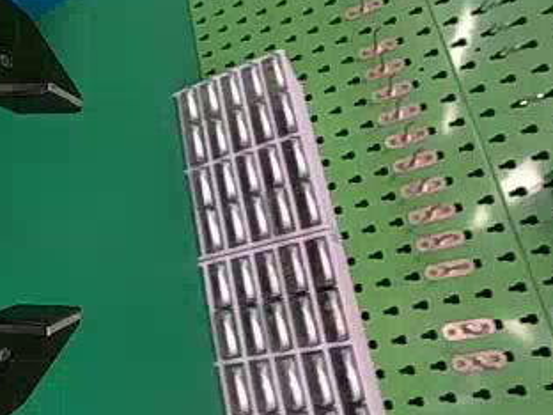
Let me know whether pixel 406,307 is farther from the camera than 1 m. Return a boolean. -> false
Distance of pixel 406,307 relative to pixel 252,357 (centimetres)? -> I'd say 28.6 cm.
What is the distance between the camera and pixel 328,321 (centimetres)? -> Roughly 56.6 cm from the viewpoint.
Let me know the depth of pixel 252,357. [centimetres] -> Estimated at 58.0 cm.
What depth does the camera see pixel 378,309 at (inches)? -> Pixel 378,309 sits about 27.4 in away.
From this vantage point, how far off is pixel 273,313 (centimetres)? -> The depth is 58.6 cm.
